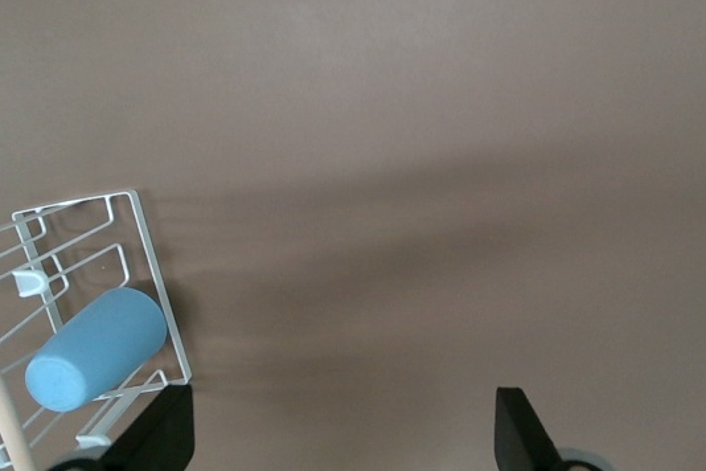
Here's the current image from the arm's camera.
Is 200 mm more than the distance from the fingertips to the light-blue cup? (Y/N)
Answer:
N
